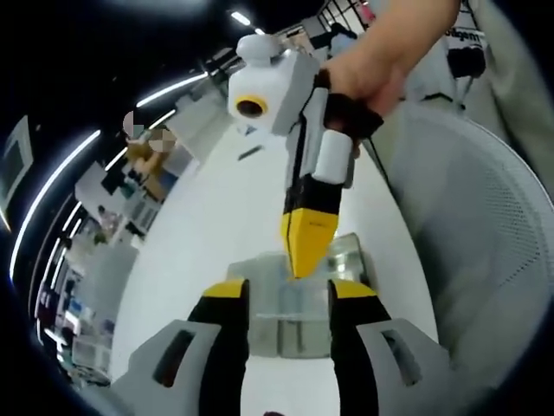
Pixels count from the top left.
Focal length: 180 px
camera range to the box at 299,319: 231 millimeters
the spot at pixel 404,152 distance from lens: 252 millimeters
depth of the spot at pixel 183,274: 443 millimeters
